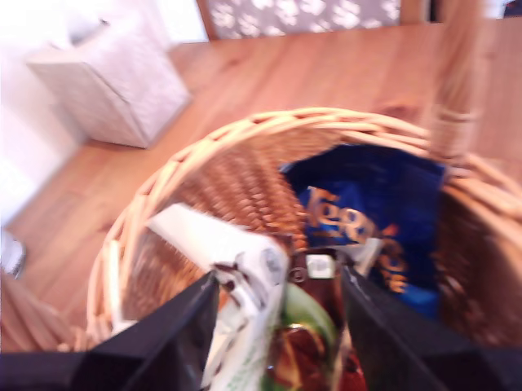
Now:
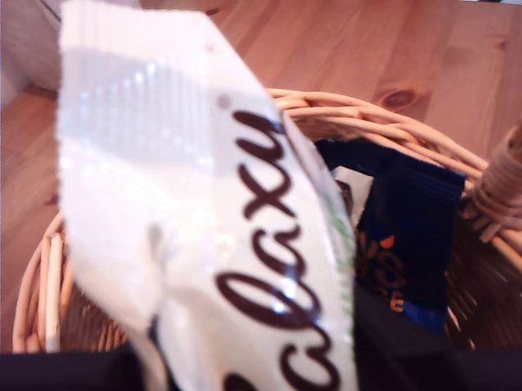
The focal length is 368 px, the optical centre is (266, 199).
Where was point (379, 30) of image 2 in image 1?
[375, 59]
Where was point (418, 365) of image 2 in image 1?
on the gripper
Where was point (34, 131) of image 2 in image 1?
[91, 175]
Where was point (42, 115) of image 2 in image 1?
[98, 162]
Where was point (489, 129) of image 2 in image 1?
[475, 131]
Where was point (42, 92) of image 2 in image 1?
[98, 144]
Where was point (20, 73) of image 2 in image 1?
[81, 131]
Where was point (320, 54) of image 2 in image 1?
[323, 85]
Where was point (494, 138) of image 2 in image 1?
[480, 139]
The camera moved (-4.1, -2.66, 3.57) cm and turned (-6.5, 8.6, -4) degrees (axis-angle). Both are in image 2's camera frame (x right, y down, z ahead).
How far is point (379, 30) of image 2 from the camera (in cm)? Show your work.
Same point in image 1: (375, 59)
Lens distortion: small
Corrected for the turn = (375, 59) rotated by (6.5, -8.6, 4) degrees = (332, 21)
Parallax in x = 332 - 379 = -47 px
Pixels from centre = 332 - 266 = 66 px
Depth = (focal length × move right - pixels from centre × move ahead) / parallax = (368 × (-4.1) - 66 × 3.57) / (-47) = (-1508.8 - 235.62) / (-47) = -1744.42 / (-47) = 37.1 cm
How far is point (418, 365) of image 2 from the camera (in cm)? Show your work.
Same point in image 1: it moves with the camera, so can't triangulate
Estimated depth ≈ 5.9 cm
